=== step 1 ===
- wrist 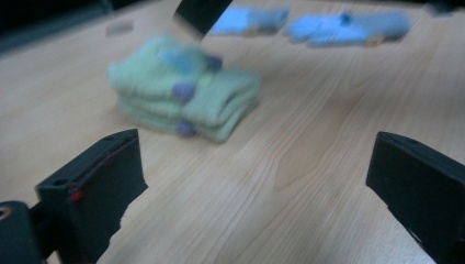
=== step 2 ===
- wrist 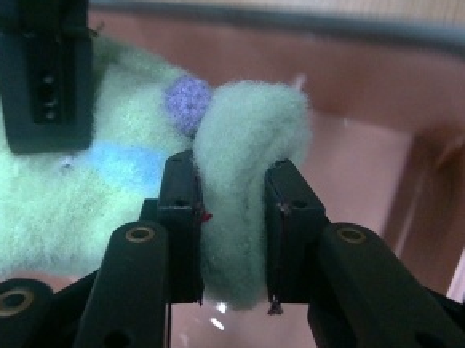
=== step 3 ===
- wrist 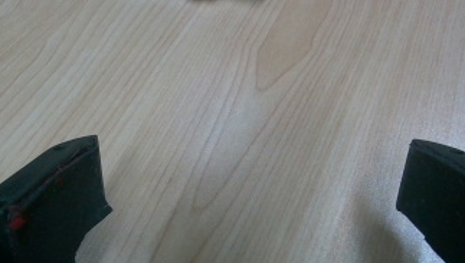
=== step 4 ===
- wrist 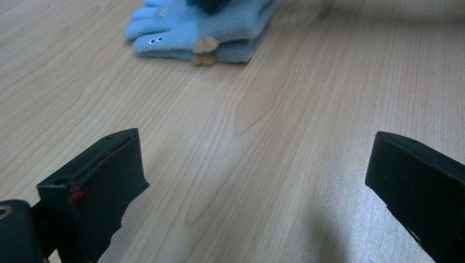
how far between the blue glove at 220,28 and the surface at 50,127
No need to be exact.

0.14 m

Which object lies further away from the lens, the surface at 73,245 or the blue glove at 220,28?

The blue glove at 220,28

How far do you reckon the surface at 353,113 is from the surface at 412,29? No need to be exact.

0.11 m

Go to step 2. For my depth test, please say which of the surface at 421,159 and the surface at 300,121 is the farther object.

The surface at 421,159

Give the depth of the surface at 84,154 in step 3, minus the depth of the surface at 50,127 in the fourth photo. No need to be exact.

-0.09 m

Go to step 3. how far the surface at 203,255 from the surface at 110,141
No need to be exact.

0.07 m

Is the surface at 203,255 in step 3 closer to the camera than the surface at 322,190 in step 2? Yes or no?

Yes

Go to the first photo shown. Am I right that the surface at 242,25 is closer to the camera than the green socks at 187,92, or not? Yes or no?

No

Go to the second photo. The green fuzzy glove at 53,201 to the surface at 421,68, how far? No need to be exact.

0.14 m

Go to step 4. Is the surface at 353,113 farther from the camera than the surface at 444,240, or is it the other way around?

The surface at 353,113

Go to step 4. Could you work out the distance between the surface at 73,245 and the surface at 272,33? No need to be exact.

0.20 m

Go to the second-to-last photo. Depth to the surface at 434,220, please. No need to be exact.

0.08 m

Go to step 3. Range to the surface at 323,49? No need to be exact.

0.15 m

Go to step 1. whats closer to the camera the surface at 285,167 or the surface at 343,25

The surface at 285,167

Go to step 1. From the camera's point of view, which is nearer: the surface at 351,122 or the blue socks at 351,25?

The surface at 351,122

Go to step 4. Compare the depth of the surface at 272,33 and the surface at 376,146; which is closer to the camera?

The surface at 376,146

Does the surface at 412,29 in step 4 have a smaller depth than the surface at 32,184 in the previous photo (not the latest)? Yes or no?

No

